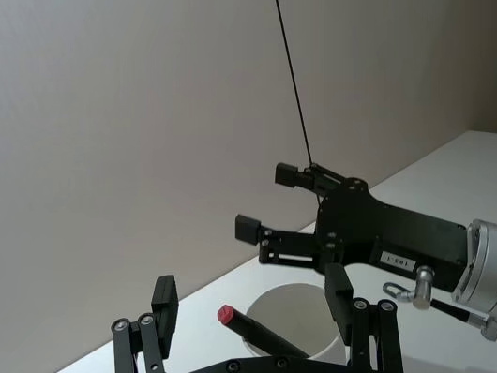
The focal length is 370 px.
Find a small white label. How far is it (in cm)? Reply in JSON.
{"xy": [399, 260], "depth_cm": 20.3}
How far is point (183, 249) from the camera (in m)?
0.510
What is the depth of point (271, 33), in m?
0.523
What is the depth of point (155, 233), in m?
0.485
